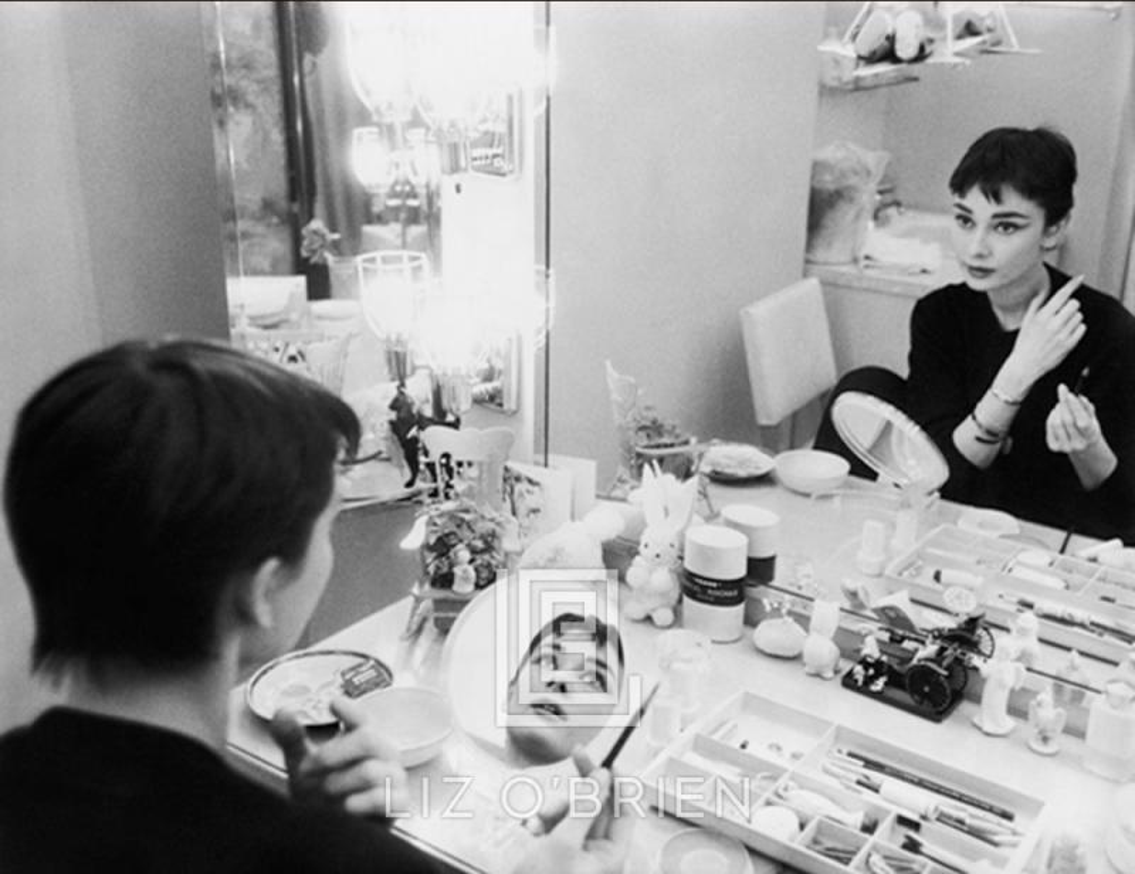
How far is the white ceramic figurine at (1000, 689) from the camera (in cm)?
119.6
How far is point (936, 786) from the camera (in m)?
1.103
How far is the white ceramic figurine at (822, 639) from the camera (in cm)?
129.9
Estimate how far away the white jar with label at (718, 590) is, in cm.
136.1
